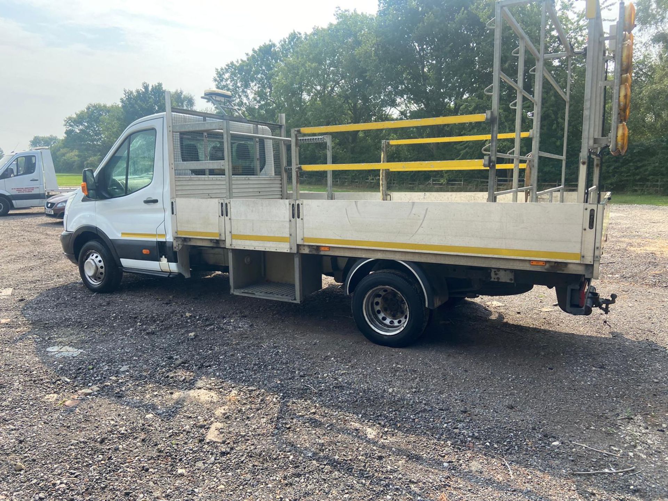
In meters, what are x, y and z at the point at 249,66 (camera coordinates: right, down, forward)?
(-10.42, -22.84, 61.16)

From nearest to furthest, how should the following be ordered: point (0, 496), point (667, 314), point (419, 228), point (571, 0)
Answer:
point (0, 496) < point (419, 228) < point (667, 314) < point (571, 0)

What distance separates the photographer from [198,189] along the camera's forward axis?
6645 mm

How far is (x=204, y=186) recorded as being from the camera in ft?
22.1

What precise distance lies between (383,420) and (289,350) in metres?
1.62

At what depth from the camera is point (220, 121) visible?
19.7 feet

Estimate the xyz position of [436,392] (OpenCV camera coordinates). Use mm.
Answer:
(832, 1155, 4020)

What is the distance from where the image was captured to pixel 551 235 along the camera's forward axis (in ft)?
13.2

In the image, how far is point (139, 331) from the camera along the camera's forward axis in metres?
5.62

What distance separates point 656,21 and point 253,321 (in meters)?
39.2

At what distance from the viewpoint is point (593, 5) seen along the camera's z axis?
4.18m

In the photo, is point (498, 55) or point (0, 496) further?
point (498, 55)

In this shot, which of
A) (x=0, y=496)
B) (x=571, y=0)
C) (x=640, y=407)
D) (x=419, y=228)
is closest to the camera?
(x=0, y=496)

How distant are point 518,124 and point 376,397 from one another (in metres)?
3.22

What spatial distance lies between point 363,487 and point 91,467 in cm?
168

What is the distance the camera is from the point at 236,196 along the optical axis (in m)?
6.91

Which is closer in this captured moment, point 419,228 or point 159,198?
point 419,228

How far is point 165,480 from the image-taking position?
292cm

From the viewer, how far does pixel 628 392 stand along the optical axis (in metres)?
4.01

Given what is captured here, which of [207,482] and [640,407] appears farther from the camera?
[640,407]

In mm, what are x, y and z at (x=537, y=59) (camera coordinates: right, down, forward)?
(2108, -1978, 5105)

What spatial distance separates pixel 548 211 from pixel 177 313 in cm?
448

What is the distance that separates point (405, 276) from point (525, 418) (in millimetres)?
1703
